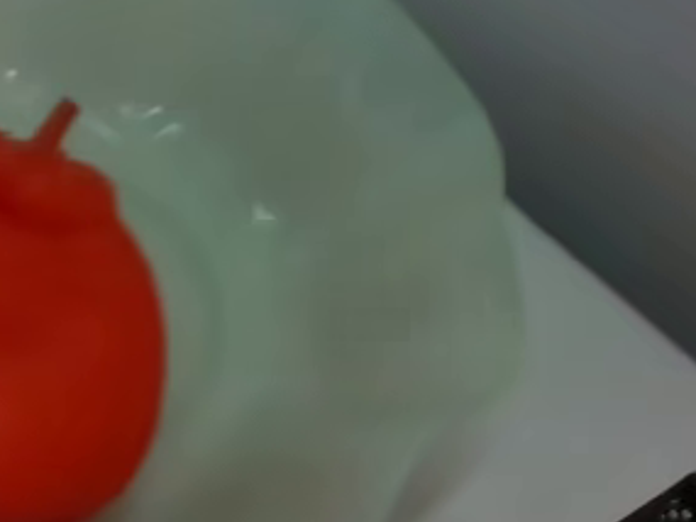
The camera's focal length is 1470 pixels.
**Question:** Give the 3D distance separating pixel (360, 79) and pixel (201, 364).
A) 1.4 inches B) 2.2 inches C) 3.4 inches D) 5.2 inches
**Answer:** C

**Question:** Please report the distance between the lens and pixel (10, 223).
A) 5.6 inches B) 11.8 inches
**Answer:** B

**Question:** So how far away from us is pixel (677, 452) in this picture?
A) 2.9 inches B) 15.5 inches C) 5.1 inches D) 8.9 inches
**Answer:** B

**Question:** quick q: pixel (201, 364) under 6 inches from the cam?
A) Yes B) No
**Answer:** B

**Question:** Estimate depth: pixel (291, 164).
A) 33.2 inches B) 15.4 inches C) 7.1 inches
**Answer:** B

